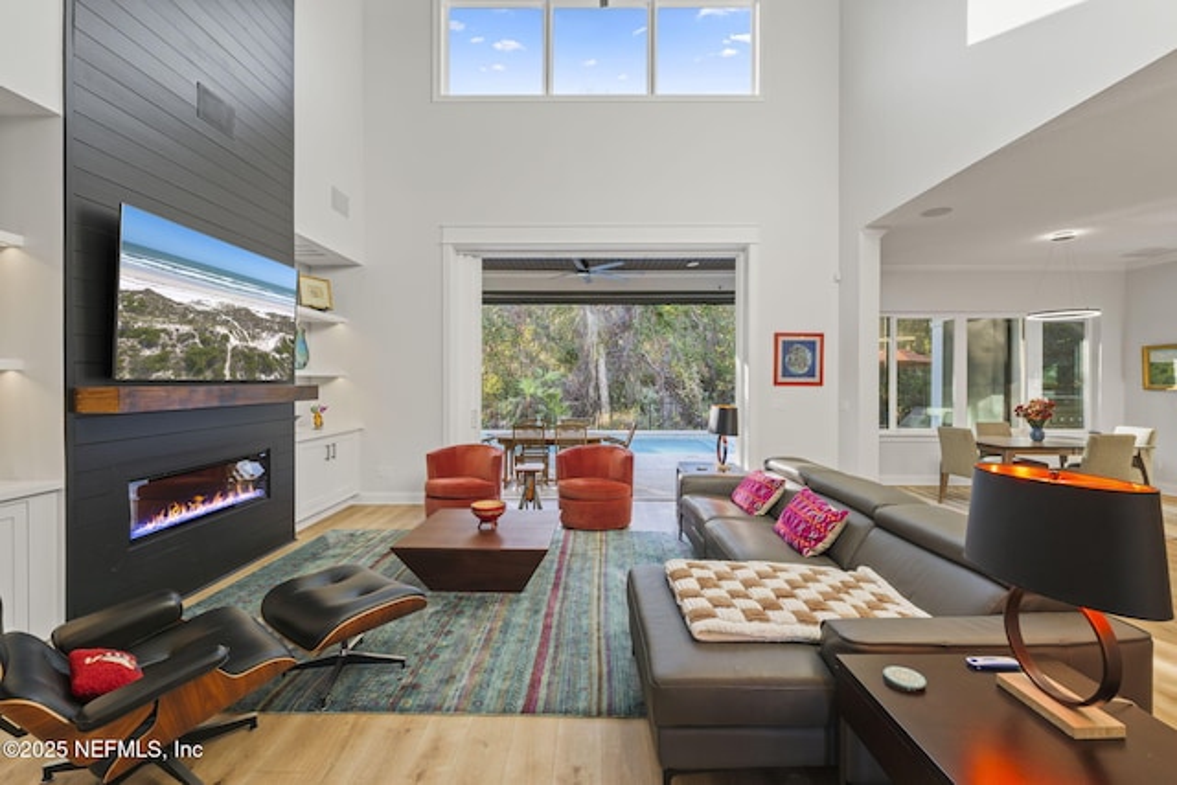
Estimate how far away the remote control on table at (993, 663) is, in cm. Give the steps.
Endpoints: (966, 664), (1019, 664)
Actual span ≈ 14.7 cm
Span in the image = 1019 - 966 = 53 px
Focal length ≈ 570 px
Depth = focal length × actual span / span in the image = 570 × 14.7 / 53 = 158.1 cm
